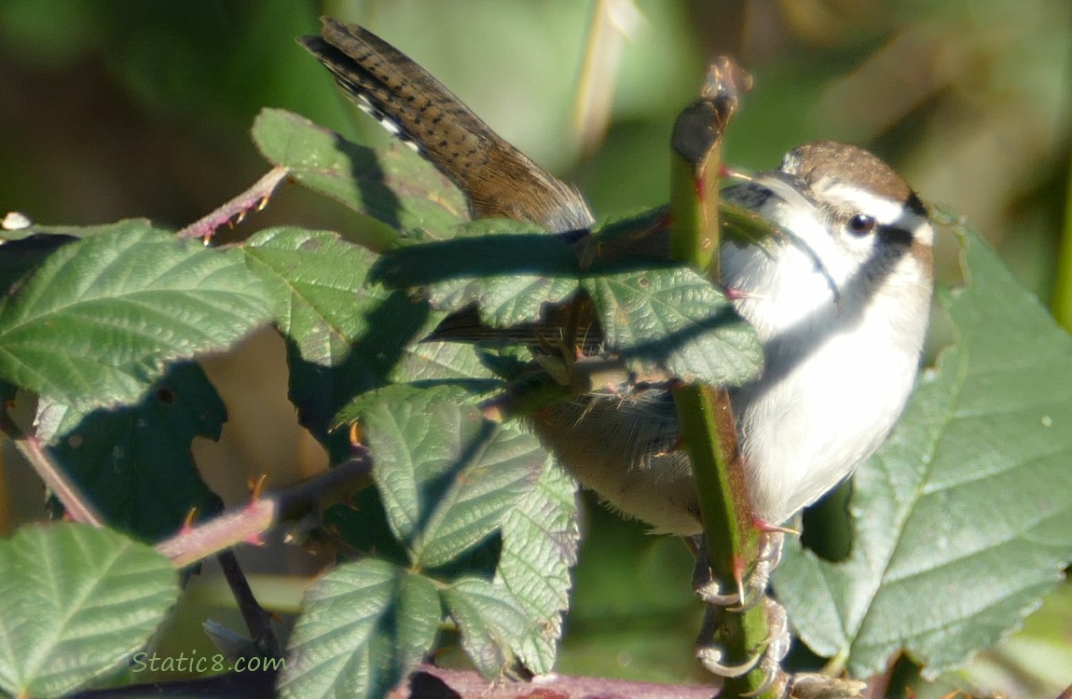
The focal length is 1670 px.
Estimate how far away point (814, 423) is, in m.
0.246
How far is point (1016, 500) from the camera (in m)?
0.234
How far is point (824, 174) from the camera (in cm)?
27.3
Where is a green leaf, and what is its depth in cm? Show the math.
Pixel: (333, 321)
Edge pixels: (298, 228), (348, 451)
Size in pixels = √((348 - 298)² + (451 - 228)²) = 229 px
Real size ≈ 3.0 cm
Distance from the camera = focal length × real size / size in pixels = 1670 × 3.0 / 229 = 21.9 cm
